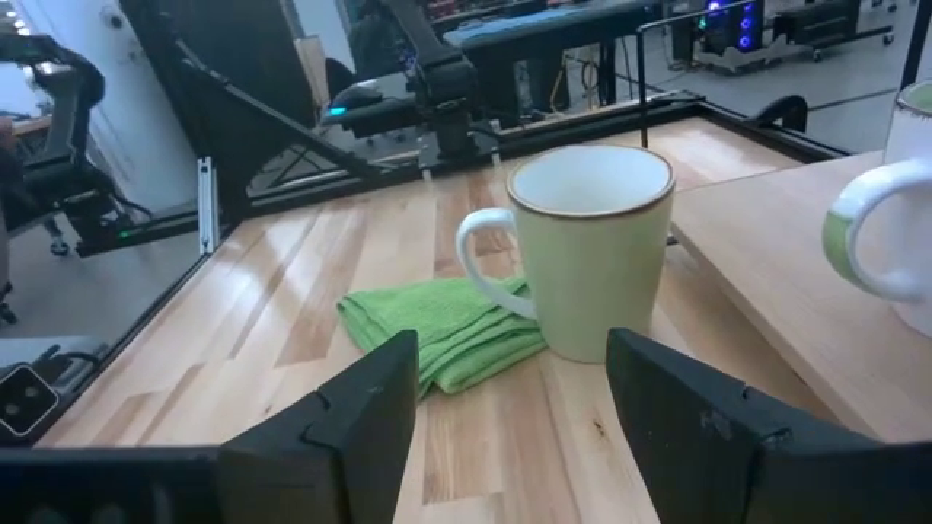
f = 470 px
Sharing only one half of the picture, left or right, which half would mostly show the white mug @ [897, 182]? Right.
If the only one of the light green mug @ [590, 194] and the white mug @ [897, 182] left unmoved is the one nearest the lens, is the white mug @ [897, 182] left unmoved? Yes.
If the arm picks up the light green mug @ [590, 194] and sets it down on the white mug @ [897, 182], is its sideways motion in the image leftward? No.
